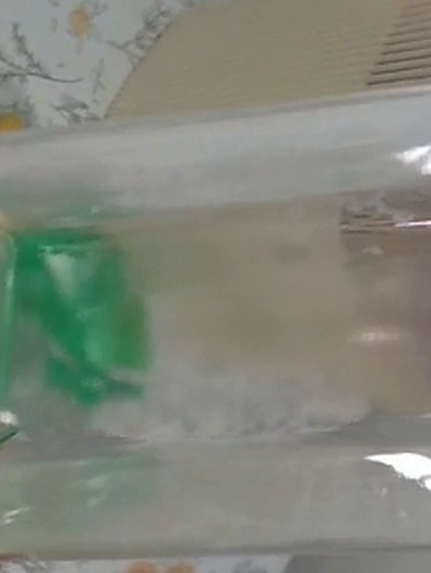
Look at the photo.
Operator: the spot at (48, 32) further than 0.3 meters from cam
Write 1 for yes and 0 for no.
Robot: 1
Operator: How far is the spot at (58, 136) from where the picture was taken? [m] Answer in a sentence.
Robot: Its depth is about 0.077 meters.
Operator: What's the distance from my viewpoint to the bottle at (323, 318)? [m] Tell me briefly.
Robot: About 0.077 meters from the camera.
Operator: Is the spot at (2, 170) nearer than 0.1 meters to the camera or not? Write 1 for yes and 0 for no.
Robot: 1
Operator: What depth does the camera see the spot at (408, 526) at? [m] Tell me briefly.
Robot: Depth: 0.069 meters.
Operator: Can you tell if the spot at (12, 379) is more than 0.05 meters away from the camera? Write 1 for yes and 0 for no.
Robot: 1
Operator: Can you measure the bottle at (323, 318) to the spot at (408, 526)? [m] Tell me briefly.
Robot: Close to 0.022 meters.
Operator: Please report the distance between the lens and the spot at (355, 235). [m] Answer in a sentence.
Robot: I'd estimate 0.077 meters.
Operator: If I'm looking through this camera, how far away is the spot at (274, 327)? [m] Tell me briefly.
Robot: 0.077 meters or so.
